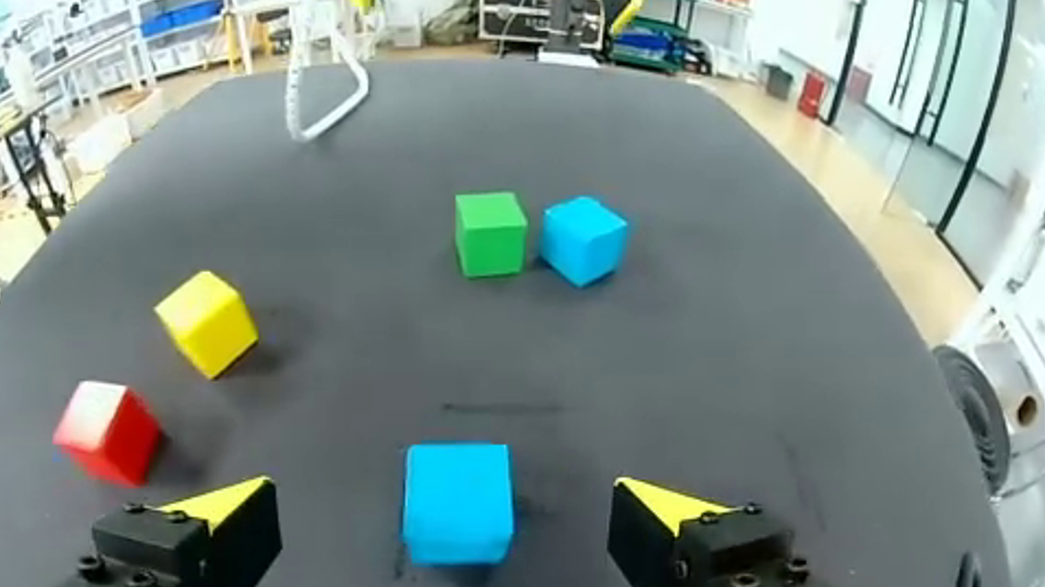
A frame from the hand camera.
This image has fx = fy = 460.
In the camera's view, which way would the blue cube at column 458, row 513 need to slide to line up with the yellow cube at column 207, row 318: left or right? left
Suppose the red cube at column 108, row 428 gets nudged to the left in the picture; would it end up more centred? no
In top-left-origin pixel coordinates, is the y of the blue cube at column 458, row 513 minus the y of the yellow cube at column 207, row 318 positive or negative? positive
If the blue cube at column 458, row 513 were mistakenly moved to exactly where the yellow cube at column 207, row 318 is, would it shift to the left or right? left
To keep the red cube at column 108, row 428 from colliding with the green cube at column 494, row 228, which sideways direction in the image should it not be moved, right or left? right
